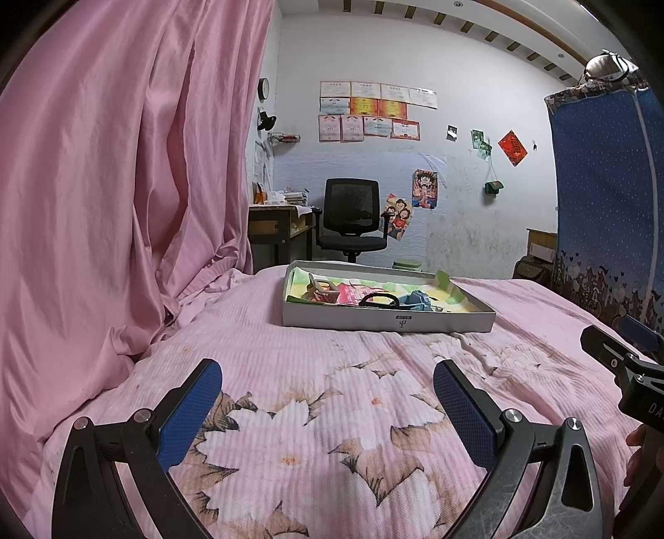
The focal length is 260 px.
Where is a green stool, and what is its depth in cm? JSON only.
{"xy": [409, 263], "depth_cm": 205.7}
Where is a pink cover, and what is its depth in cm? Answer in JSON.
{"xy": [114, 242], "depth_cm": 35.6}
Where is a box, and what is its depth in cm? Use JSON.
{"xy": [298, 315], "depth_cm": 32.8}
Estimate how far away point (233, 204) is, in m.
1.004
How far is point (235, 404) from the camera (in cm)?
16.8
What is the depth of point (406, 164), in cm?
206.7
